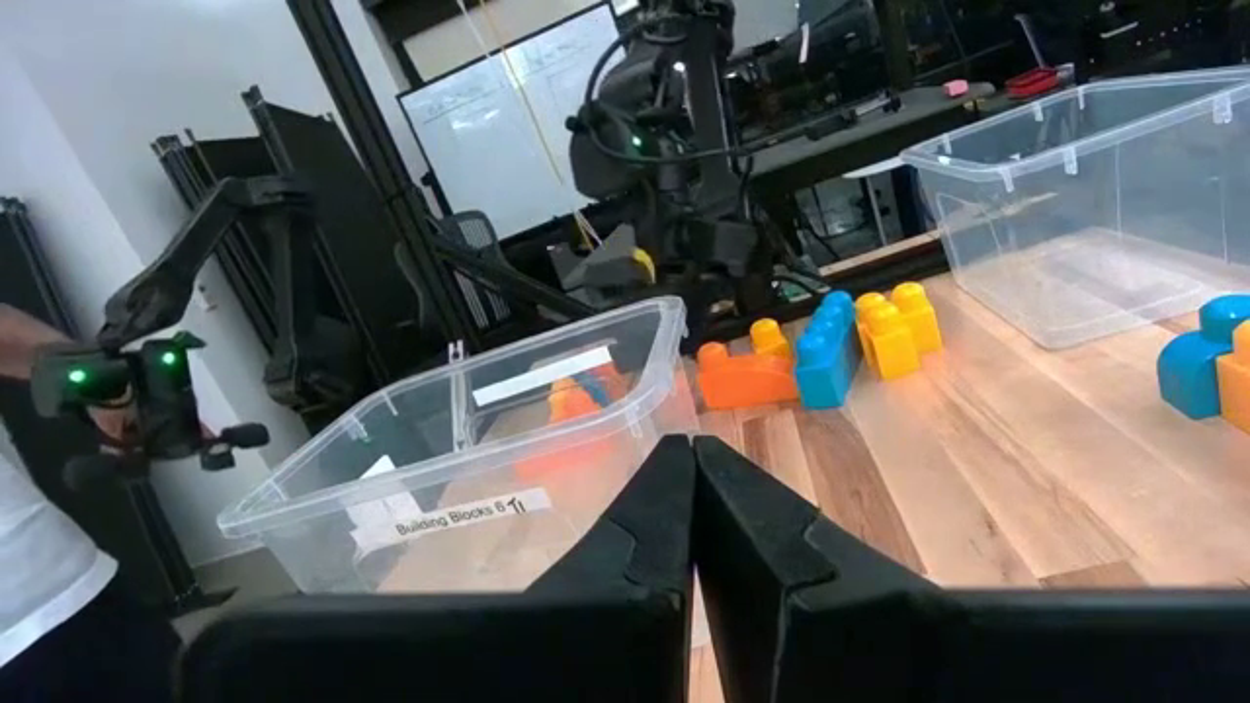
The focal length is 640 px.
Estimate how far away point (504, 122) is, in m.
3.52
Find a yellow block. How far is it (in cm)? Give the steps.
Position in the image: (909, 295)
Endpoints: (901, 284), (938, 350)
Apparent span = sqrt((938 - 901)^2 + (350 - 284)^2) = 76 px
Real span: about 6.5 cm
Depth = focal length * real span / apparent span = 640 * 6.5 / 76 = 54.7 cm
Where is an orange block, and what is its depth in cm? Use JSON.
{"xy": [749, 379], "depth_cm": 57.7}
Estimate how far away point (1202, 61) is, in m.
2.05
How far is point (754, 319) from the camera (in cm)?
75.3
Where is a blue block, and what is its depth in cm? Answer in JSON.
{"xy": [831, 354], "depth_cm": 52.1}
